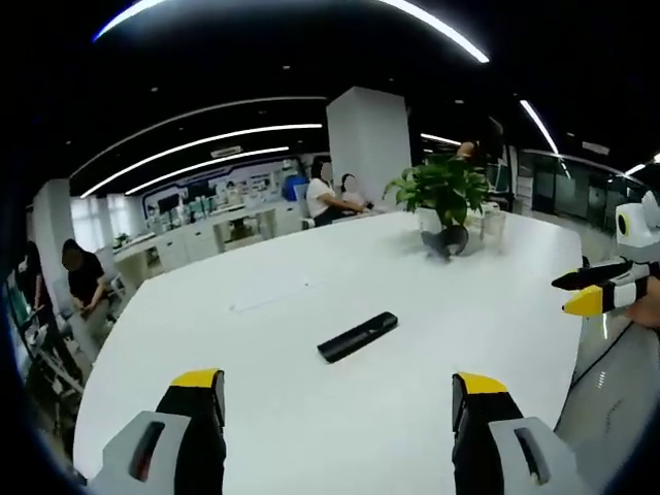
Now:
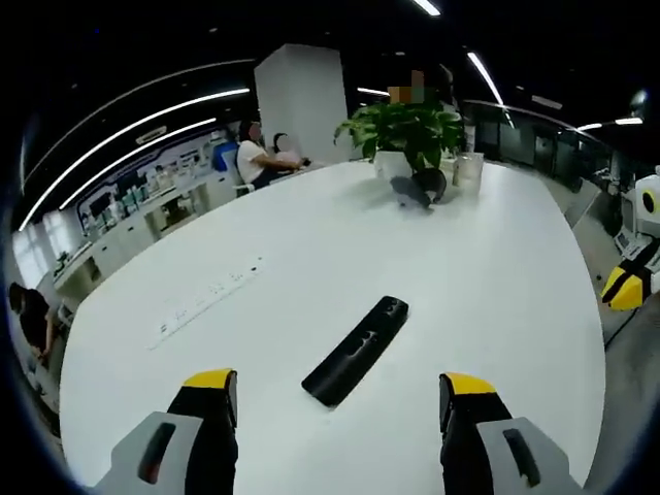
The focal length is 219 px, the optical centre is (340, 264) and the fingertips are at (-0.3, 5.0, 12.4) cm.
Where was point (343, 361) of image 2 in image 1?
[346, 339]
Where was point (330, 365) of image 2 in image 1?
[338, 340]
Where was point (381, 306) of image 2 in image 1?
[381, 317]
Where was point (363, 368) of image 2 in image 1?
[358, 347]
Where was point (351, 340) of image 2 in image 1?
[356, 331]
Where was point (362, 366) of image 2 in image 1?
[357, 345]
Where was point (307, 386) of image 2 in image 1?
[321, 348]
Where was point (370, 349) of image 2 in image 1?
[365, 337]
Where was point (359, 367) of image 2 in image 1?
[355, 345]
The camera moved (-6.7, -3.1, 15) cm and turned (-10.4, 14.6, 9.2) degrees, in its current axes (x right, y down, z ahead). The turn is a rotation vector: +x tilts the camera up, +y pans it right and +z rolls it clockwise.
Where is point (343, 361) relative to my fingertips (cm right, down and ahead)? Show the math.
Match in image 1: (346, 339)
Lens distortion: small
With the camera's turn undone = (346, 339) rotated by (10.4, -14.6, -9.2) degrees = (299, 300)
Disparity in y = 300 - 361 = -61 px
Pixels from centre = 300 - 264 = 36 px
Depth = (focal length * move down - pixels from centre * move ahead) / disparity = (219 * (-3.1) - 36 * 15) / (-61) = (-678.9 - 540) / (-61) = -1218.9 / (-61) = 20.0 cm
Right of the camera ≈ 0.2 cm
Down from the camera ≈ 9.6 cm
Offset = (right, down, depth) - fingertips = (0.2, 9.6, 20.0) - (-0.3, 5.0, 12.4) = (0.5, 4.6, 7.6) cm
Is that point where the fingertips would close? no
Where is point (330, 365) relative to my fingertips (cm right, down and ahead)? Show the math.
Match in image 1: (338, 340)
Lens distortion: small
With the camera's turn undone = (338, 340) rotated by (10.4, -14.6, -9.2) degrees = (291, 303)
Disparity in y = 303 - 365 = -62 px
Pixels from centre = 303 - 264 = 39 px
Depth = (focal length * move down - pixels from centre * move ahead) / disparity = (219 * (-3.1) - 39 * 15) / (-62) = (-678.9 - 585) / (-62) = -1263.9 / (-62) = 20.4 cm
Right of the camera ≈ -1.0 cm
Down from the camera ≈ 10.3 cm
Offset = (right, down, depth) - fingertips = (-1.0, 10.3, 20.4) - (-0.3, 5.0, 12.4) = (-0.7, 5.3, 8.0) cm
Is that point where the fingertips would close? no
